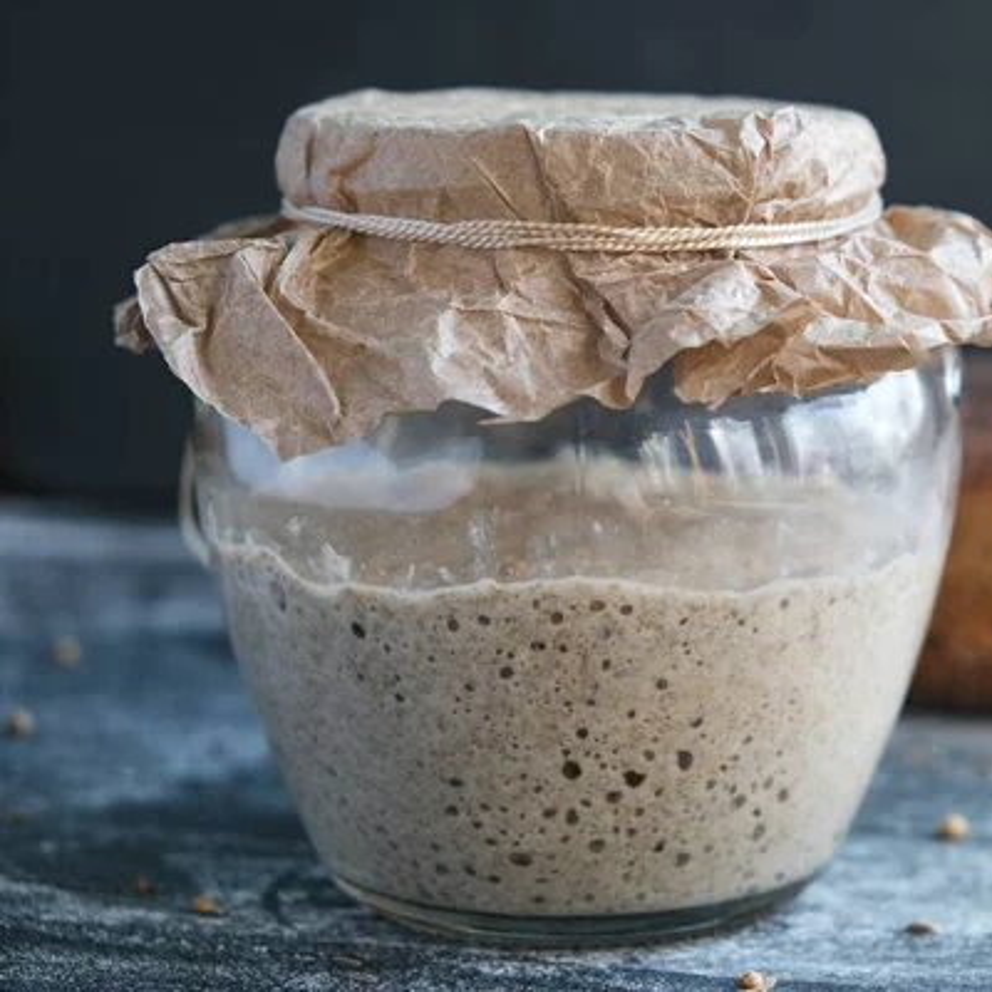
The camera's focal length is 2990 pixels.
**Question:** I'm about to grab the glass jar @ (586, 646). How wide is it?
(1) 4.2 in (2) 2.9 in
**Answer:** 1

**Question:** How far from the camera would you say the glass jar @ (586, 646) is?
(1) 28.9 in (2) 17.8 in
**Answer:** 2

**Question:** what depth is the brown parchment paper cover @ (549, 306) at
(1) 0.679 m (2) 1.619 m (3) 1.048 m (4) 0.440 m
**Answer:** 4

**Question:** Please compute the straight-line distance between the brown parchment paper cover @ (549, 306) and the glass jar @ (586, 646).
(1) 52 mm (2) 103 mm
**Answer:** 1

